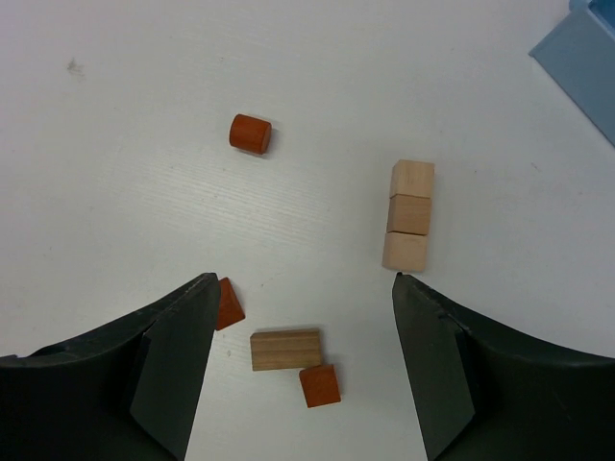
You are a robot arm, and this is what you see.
Can you confirm whether the little orange block located at (319, 379) is wider than 10 mm?
Options: No | Yes
=> Yes
What camera-frame translation would place the little orange block located at (319, 379) exactly where the tan block located at (405, 254) is (left/right, up/down, forward/back)?
Options: right 69 mm; up 105 mm; back 10 mm | left 69 mm; down 105 mm; back 10 mm | right 69 mm; down 105 mm; back 10 mm | left 69 mm; up 105 mm; back 10 mm
=> right 69 mm; up 105 mm; back 10 mm
